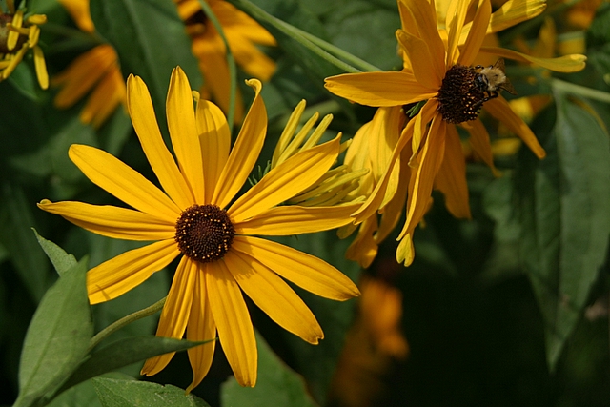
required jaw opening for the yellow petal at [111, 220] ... 9 millimeters
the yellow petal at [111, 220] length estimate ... 38 millimeters
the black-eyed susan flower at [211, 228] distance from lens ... 300 millimeters
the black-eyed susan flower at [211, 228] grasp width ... 82 millimeters
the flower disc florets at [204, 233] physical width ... 16 millimeters
